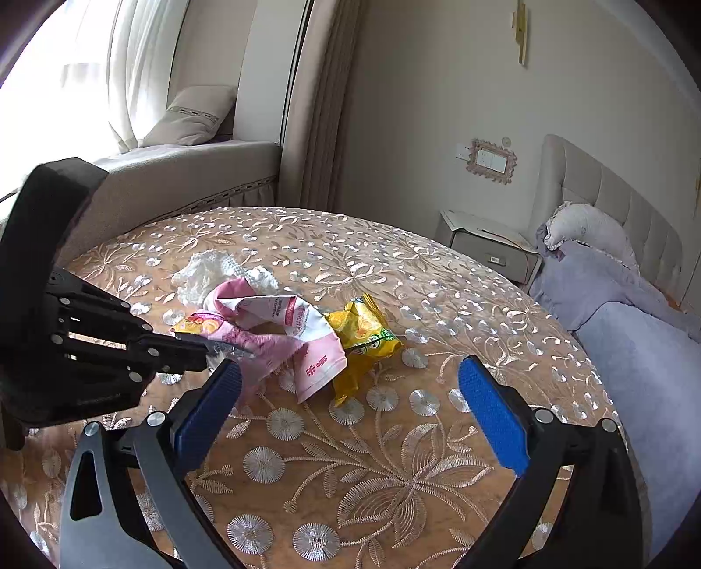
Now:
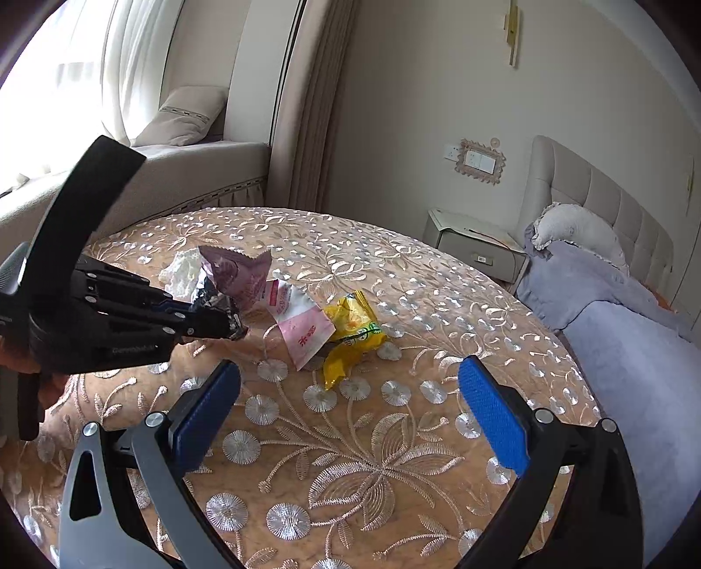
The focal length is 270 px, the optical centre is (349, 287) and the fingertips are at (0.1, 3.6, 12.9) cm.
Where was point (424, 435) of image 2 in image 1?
[454, 446]
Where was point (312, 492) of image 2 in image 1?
[341, 510]
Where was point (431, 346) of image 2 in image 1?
[457, 352]
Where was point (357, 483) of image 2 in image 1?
[388, 499]
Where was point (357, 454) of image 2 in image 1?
[387, 468]
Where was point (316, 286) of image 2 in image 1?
[335, 289]
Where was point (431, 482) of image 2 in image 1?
[461, 494]
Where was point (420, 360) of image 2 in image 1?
[446, 366]
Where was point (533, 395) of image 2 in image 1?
[557, 400]
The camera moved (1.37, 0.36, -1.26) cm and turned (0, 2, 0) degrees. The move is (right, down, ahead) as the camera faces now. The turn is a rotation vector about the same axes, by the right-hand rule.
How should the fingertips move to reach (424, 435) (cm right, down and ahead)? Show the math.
Match in image 1: (454, 446)
Lens distortion: too large to triangulate
Estimated depth: about 17.3 cm
Right of the camera: about 5.6 cm
Down from the camera: about 11.0 cm
From the fingertips = (right, down, depth) - fingertips = (5.6, 11.0, 17.3) - (0.1, 3.6, 12.9) = (5.5, 7.4, 4.4) cm
Between the fingers? no
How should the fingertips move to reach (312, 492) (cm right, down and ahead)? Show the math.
Match in image 1: (341, 510)
Lens distortion: too large to triangulate
Estimated depth: about 12.6 cm
Right of the camera: about -2.2 cm
Down from the camera: about 12.3 cm
From the fingertips = (right, down, depth) - fingertips = (-2.2, 12.3, 12.6) - (0.1, 3.6, 12.9) = (-2.3, 8.7, -0.3) cm
Between the fingers? no
